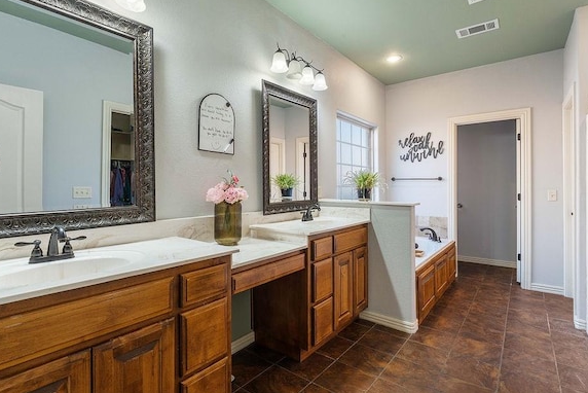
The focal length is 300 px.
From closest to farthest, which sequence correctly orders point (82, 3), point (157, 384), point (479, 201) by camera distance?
point (157, 384) → point (82, 3) → point (479, 201)

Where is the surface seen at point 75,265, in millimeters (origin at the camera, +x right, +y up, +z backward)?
(-908, -287, -1279)

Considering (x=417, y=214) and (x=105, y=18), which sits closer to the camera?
(x=105, y=18)

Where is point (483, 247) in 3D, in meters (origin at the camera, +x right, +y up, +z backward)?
(2.85, -0.76, -4.51)

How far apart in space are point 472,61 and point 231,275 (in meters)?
3.70

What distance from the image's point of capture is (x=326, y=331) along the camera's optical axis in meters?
2.18

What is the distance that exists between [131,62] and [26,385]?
57.6 inches

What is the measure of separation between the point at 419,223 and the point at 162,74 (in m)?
3.57

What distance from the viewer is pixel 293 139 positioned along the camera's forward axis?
2683mm

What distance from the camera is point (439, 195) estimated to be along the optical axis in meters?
3.95

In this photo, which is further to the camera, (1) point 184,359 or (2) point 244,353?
(2) point 244,353

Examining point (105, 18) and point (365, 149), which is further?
point (365, 149)

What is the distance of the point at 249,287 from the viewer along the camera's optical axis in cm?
164

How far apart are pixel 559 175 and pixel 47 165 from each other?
4.41m

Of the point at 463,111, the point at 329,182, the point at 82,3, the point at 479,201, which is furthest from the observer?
the point at 479,201

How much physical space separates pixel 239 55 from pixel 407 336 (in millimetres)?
2517

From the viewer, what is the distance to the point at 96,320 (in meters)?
1.00

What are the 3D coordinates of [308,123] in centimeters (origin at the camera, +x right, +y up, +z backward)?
(14, 69, -284)

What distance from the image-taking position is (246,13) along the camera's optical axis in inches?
88.3

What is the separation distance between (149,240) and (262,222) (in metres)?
0.89

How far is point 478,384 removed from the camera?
5.95 ft

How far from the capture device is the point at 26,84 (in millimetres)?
1320

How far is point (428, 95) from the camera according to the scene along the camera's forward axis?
4014 mm
